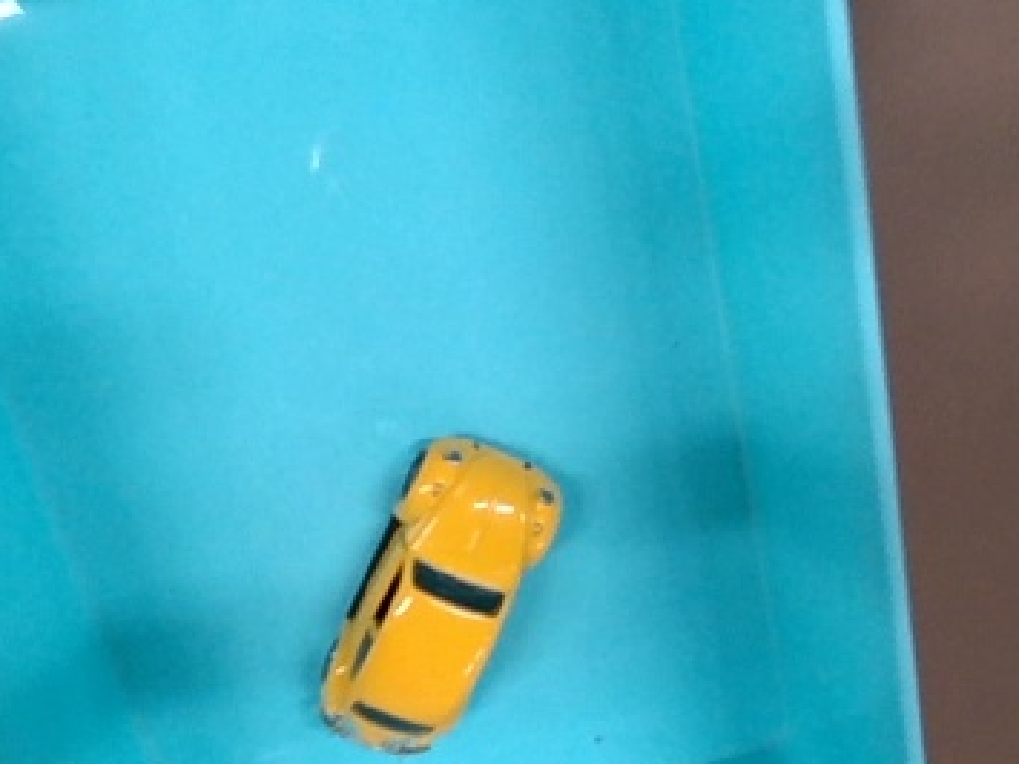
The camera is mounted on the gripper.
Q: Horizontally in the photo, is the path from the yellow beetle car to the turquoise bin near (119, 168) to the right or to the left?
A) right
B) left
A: B
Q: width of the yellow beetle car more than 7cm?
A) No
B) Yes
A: A
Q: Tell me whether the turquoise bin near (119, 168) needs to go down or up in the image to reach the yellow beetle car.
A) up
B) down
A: B
